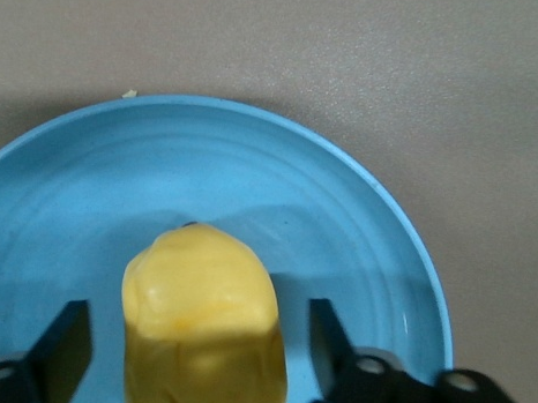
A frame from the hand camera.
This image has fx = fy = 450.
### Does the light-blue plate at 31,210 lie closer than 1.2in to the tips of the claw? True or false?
False

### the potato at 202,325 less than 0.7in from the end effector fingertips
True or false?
False

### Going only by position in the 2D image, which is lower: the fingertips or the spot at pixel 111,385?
The spot at pixel 111,385

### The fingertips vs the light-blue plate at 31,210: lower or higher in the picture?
Lower

